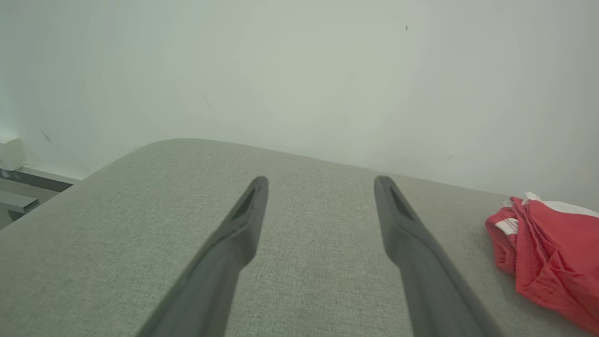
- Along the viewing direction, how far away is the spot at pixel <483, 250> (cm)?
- 28.9 cm.
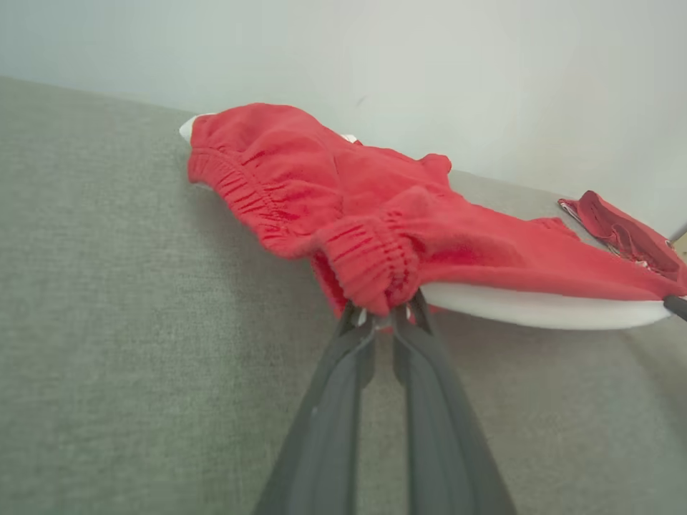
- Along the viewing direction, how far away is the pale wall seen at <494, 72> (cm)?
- 51.0 cm.
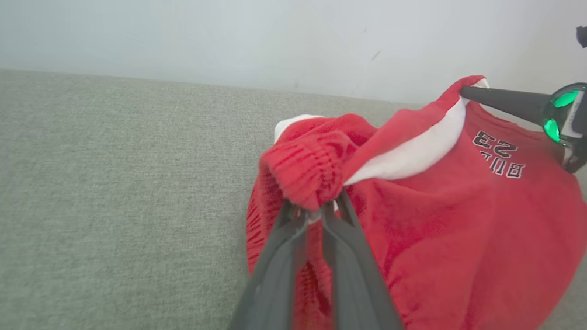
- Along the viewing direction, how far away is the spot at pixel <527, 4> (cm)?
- 42.1 cm.
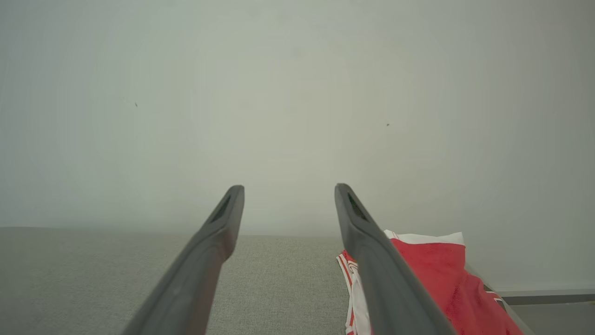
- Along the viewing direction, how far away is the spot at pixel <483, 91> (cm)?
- 47.6 cm.
